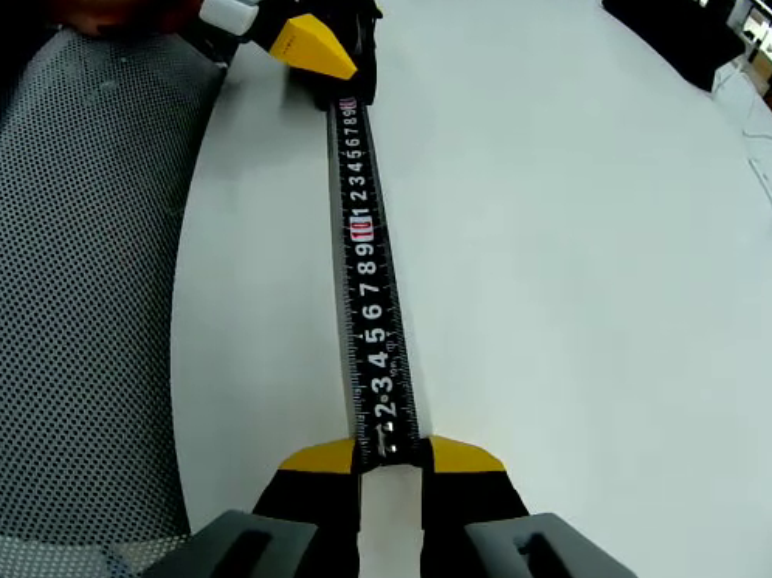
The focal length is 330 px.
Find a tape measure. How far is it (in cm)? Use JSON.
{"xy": [374, 340], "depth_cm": 12.2}
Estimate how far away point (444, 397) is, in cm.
13.3
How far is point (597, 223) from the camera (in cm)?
16.0
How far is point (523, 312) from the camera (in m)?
0.145
